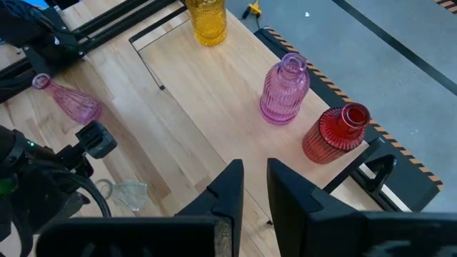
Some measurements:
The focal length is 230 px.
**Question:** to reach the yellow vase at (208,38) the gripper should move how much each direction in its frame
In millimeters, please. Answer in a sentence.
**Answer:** The gripper-frame move from the fingertips to the yellow vase at (208,38) is 56 millimeters to the left, 62 millimeters up and 359 millimeters forward.

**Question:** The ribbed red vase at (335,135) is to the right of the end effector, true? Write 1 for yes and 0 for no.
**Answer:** 1

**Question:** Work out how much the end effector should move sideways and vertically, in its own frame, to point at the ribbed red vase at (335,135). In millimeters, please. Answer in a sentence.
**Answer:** Aligning the claw with the ribbed red vase at (335,135) in the gripper's own frame takes 111 millimeters to the right and 47 millimeters down.

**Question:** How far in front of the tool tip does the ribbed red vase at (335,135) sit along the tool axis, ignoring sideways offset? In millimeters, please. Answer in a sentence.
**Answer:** Measured along the approach axis, the fingertips are short of the ribbed red vase at (335,135) by 158 millimeters.

